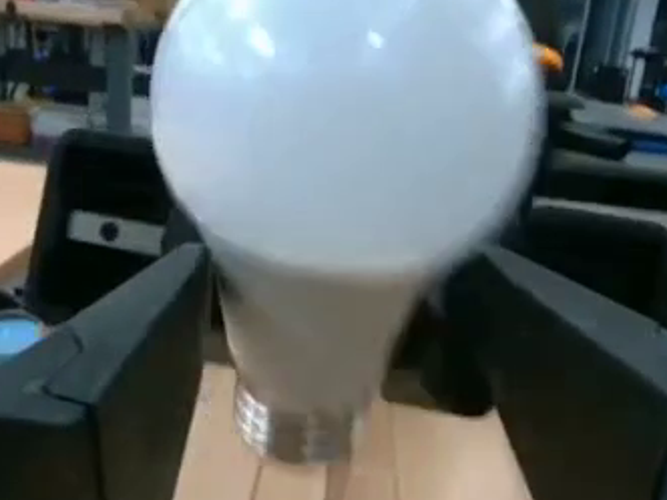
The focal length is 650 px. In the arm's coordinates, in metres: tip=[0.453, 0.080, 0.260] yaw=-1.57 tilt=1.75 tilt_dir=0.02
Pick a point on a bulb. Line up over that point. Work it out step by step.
Bulb: at (334, 111)
Where the gripper would land: (322, 421)
Gap right in the image ≈ -0.007 m
Gap up in the image ≈ -0.025 m (as if seen from straight overhead; perspective puts the point's pixel above the landing spot)
Image right, in the arm's axes = (cos(yaw), sin(yaw)) = (cos(-1.57), sin(-1.57)) = (0.001, -1.000)
Image up, in the arm's axes = (-sin(yaw), cos(yaw)) = (1.000, 0.001)
Move = gap right · image right + gap up · image up = -0.007 · (0.001, -1.000) + (-0.025) · (1.000, 0.001) = (-0.025, 0.007) m
Target = tip + move = (0.453, 0.080) + (-0.025, 0.007) = (0.428, 0.087) m
Length of the move = √((-0.025)² + 0.007²) = 0.026 m
Lined up already (within 0.02 m)? 0.026 ≥ 0.02, so no
